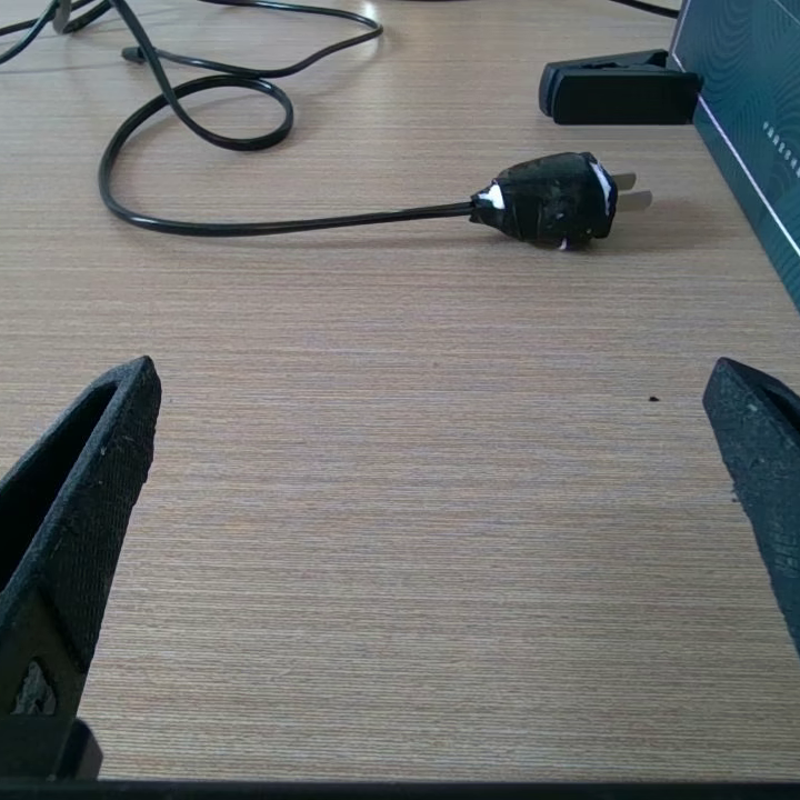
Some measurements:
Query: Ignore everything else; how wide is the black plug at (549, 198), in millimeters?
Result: 29
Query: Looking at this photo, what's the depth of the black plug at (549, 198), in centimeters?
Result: 22.2
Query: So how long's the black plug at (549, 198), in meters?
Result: 0.059
